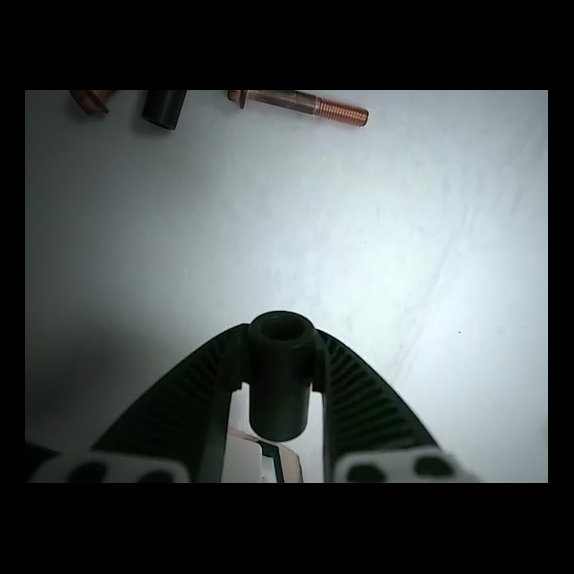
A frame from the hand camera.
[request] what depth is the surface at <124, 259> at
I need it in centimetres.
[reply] 23.1 centimeters.
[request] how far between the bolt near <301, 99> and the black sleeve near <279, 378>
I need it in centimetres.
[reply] 15.1 centimeters.
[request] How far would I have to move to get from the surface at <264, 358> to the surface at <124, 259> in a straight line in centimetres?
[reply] 14.1 centimeters.
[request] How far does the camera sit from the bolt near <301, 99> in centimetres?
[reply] 21.1 centimeters.
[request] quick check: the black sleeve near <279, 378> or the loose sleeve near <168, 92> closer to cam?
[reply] The black sleeve.
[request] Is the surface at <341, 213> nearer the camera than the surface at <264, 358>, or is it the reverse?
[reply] The surface at <264, 358>.
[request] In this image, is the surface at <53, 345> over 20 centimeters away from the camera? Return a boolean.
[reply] True
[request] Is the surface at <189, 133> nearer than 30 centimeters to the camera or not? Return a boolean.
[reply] True
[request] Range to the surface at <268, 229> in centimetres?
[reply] 23.1 centimeters.
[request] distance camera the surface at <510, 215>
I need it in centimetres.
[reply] 23.4 centimeters.
